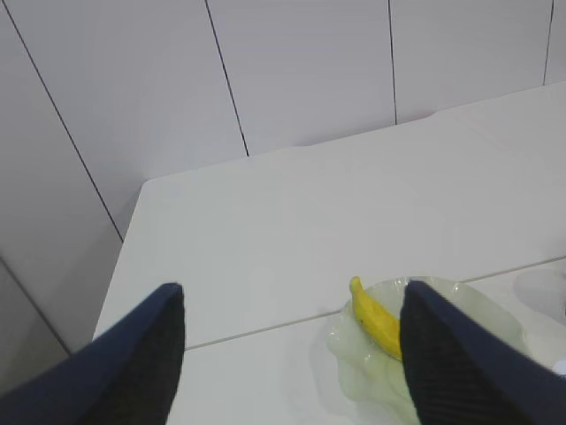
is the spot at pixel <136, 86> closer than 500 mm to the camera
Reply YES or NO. NO
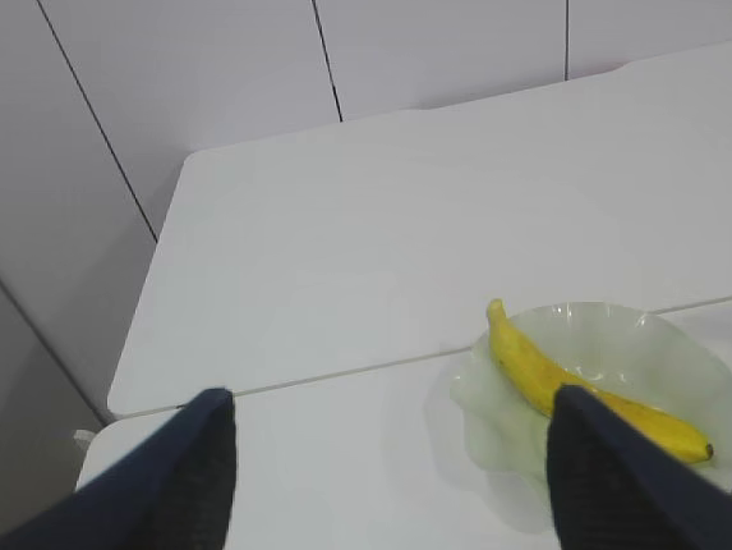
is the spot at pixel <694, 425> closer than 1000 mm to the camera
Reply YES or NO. YES
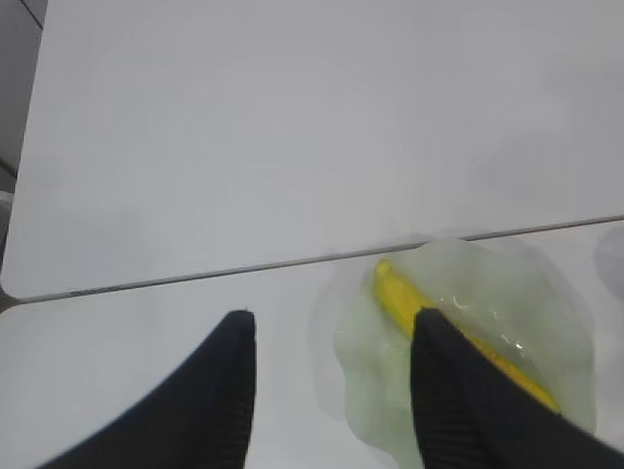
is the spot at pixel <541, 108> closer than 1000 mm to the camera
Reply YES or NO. YES
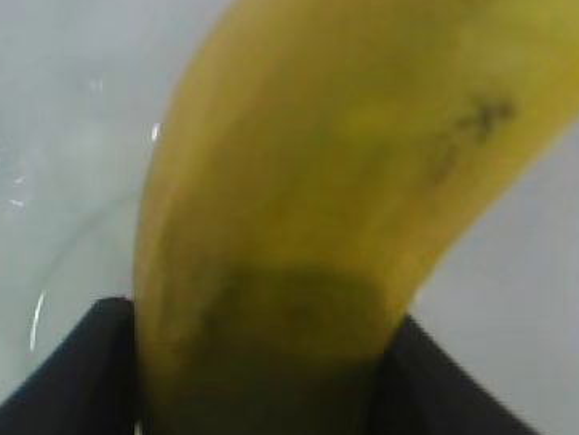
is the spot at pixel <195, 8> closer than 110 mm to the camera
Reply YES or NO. NO
